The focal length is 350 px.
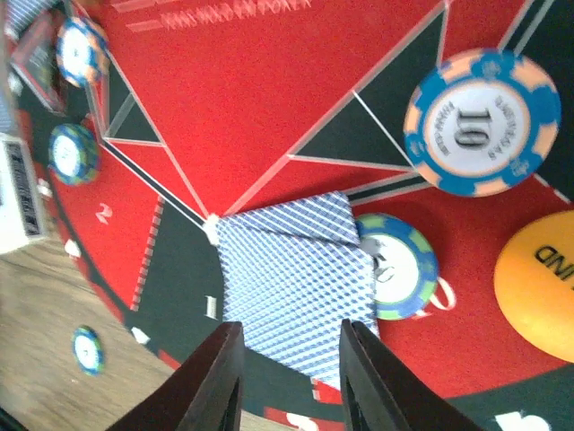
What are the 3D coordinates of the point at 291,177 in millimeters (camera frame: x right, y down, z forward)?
(3, -18, 162)

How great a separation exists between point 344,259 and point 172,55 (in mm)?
146

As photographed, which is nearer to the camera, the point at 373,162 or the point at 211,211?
the point at 373,162

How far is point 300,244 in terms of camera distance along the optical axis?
0.510ft

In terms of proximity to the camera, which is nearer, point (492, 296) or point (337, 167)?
point (492, 296)

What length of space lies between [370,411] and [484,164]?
7.6cm

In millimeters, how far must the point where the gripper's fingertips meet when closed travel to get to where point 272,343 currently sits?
84

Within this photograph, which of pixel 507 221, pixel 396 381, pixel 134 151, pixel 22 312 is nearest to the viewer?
pixel 396 381

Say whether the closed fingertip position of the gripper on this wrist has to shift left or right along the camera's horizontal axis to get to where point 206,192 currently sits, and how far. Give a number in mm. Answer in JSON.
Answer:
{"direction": "left", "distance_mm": 44}

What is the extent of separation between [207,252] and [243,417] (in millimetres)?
97

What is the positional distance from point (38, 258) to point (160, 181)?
19.0 cm

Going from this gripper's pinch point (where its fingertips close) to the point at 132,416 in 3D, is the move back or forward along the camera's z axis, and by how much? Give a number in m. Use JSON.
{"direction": "back", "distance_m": 0.044}

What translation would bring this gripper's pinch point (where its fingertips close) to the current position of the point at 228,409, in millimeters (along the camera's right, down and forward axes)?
(-16, 15, -7)

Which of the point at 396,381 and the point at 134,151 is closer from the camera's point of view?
the point at 396,381

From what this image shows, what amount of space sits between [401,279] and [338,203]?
0.124 feet

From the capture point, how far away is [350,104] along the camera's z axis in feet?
0.468

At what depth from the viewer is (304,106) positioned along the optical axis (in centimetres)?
15.4

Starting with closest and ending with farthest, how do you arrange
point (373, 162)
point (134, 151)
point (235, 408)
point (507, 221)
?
point (235, 408) → point (507, 221) → point (373, 162) → point (134, 151)

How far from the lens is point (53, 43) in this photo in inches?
9.70

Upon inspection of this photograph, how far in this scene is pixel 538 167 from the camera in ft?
0.342

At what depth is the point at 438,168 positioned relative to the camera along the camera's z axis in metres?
0.109

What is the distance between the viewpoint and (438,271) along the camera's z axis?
0.124 metres

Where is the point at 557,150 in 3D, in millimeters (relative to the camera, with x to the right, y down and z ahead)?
(86, -20, 109)

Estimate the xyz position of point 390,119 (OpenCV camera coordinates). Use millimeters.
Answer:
(41, -37, 135)

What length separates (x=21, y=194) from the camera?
0.941ft

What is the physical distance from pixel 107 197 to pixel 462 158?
0.731ft

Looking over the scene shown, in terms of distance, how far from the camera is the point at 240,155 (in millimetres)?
175
